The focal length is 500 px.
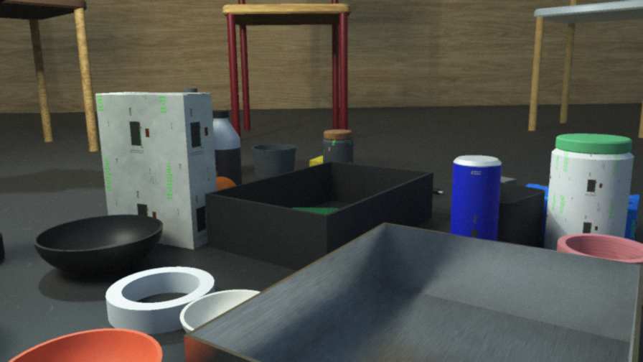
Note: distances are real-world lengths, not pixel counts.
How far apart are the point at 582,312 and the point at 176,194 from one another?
494 millimetres

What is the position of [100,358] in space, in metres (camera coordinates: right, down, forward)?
(-0.173, 0.139, 0.394)

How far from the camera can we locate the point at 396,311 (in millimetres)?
492

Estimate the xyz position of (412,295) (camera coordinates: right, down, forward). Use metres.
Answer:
(0.096, 0.120, 0.527)

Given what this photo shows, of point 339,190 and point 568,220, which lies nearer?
point 568,220

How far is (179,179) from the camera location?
0.668 m

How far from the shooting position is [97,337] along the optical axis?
398 millimetres

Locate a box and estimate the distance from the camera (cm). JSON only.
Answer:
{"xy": [159, 159], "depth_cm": 67.7}

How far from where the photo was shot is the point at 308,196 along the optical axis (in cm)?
86.5

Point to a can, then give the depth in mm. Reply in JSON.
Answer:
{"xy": [476, 196], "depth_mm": 561}

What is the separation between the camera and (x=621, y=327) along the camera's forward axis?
1.417ft

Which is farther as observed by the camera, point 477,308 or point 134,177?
point 134,177

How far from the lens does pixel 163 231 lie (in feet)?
2.296

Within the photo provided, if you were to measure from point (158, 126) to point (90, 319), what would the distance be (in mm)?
273

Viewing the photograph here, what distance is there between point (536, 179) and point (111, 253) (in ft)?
2.897

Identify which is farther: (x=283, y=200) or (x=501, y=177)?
(x=501, y=177)

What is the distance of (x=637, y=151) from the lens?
1457 mm

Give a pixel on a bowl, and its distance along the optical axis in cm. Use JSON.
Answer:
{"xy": [99, 238], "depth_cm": 67.8}

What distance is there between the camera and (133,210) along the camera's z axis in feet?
2.355

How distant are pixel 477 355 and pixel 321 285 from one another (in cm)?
14.1
